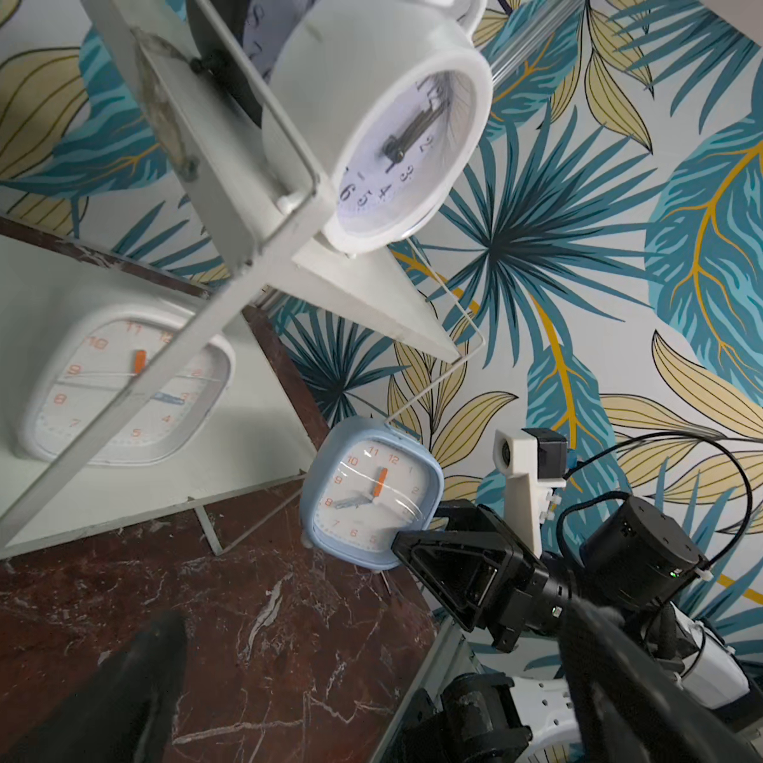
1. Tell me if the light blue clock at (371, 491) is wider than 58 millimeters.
yes
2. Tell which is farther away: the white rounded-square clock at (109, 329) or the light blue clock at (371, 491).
the light blue clock
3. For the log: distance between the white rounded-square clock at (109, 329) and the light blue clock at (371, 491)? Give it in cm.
18.8 centimeters
